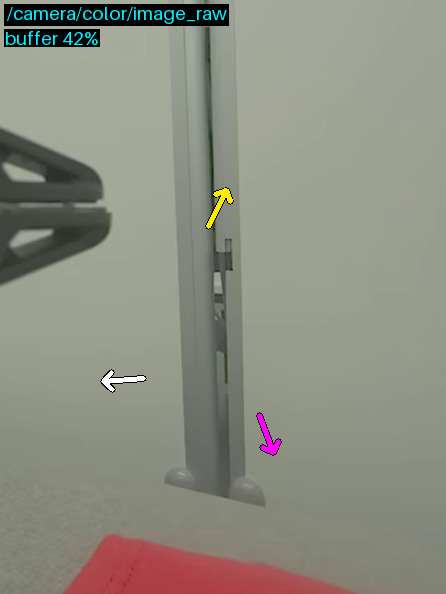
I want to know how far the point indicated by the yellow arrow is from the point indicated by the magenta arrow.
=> ~27.6 cm
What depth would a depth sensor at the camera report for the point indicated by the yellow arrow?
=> 66.9 cm, roughly.
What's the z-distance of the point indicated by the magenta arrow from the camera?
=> I'd estimate 69.2 cm.
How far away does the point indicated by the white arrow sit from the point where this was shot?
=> The camera is 76.1 cm from the point indicated by the white arrow.
